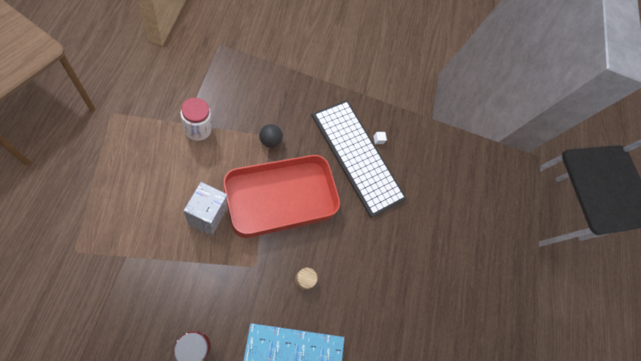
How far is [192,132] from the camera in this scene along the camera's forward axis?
103.9cm

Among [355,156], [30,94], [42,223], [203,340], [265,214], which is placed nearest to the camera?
[203,340]

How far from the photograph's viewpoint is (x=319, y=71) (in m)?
2.368

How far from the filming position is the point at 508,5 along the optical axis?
190.0 centimetres

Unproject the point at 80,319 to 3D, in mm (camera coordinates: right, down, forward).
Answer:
(-1008, 581, 1661)

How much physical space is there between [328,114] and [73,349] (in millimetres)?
1429

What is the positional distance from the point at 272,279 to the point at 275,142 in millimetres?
365

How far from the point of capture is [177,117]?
6.779 feet

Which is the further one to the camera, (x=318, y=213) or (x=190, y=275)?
(x=318, y=213)

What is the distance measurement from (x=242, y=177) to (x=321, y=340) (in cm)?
46.5

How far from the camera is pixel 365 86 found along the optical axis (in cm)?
240.9

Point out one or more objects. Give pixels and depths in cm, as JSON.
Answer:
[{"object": "cube", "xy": [380, 137], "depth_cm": 119.8}, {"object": "keyboard", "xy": [358, 158], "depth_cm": 116.9}, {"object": "box", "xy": [206, 208], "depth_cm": 90.2}, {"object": "ball", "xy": [270, 135], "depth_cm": 107.7}]

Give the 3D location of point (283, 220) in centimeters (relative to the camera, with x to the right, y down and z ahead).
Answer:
(-9.9, 10.7, 106.7)

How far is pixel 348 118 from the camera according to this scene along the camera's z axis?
1.208 m

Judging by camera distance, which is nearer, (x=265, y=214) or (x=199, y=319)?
(x=199, y=319)

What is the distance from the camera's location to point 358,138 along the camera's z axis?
46.94 inches

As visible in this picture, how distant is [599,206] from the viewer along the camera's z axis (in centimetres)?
191.0

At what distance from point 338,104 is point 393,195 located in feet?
1.066
